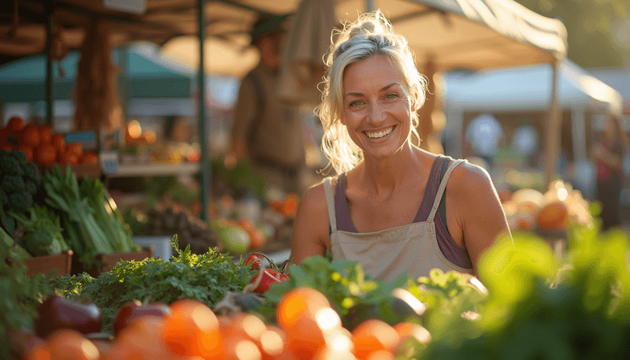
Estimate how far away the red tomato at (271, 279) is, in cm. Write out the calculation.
Endpoints: (251, 291), (285, 274)
Physical size ~ 9.2 cm
Apparent size = sqrt((285 - 251)**2 + (291 - 274)**2) = 38 px
Focal length ~ 520 px
Distance = focal length * physical size / apparent size = 520 * 9.2 / 38 = 125.9 cm
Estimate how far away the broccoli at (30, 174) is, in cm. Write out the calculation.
Endpoints: (35, 164), (35, 185)
Physical size ~ 10.0 cm
Apparent size = 185 - 164 = 21 px
Distance = focal length * physical size / apparent size = 520 * 10.0 / 21 = 247.6 cm
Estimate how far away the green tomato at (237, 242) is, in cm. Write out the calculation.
Endpoints: (220, 238), (250, 238)
Physical size ~ 24.3 cm
Apparent size = 250 - 220 = 30 px
Distance = focal length * physical size / apparent size = 520 * 24.3 / 30 = 421.2 cm
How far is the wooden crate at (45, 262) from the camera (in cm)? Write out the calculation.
Endpoints: (23, 263), (73, 254)
Physical size ~ 22.6 cm
Apparent size = sqrt((73 - 23)**2 + (263 - 254)**2) = 51 px
Distance = focal length * physical size / apparent size = 520 * 22.6 / 51 = 230.4 cm
